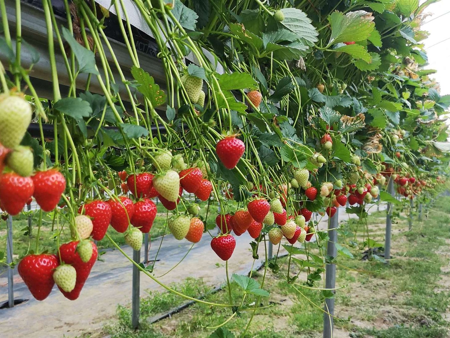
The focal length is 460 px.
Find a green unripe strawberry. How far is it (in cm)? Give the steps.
Position in the image: (10, 118)
Edge pixels: (7, 93), (13, 148)
Apparent span = √((13 - 7)² + (148 - 93)²) = 55 px
Actual span ≈ 3.3 cm
Distance = focal length · actual span / apparent span = 460 · 3.3 / 55 = 27.6 cm
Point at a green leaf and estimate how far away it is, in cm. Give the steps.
Position in the image: (350, 26)
Edge pixels: (332, 29), (373, 22)
Apparent span = √((373 - 332)² + (29 - 22)²) = 42 px
Actual span ≈ 8.8 cm
Distance = focal length · actual span / apparent span = 460 · 8.8 / 42 = 96.4 cm
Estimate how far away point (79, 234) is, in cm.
41.1
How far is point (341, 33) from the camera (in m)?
0.998
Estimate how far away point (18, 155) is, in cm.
29.7
